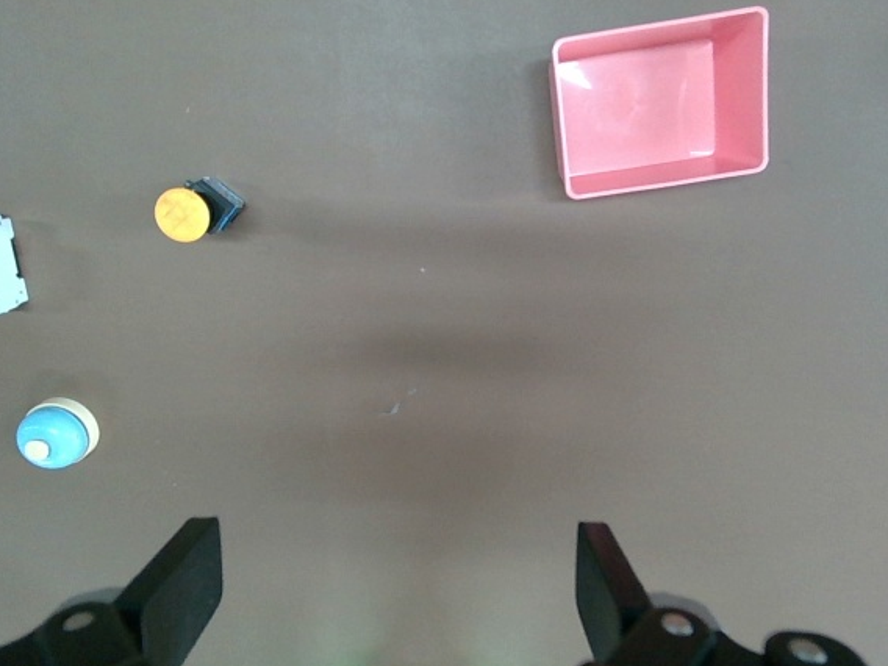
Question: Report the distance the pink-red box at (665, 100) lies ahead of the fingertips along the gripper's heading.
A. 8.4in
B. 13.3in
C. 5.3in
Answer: B.

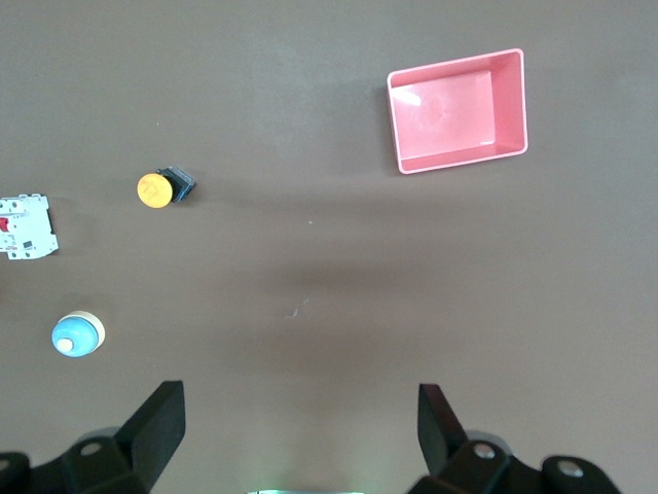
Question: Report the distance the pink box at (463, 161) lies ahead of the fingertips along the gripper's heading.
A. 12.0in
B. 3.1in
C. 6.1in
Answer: A.

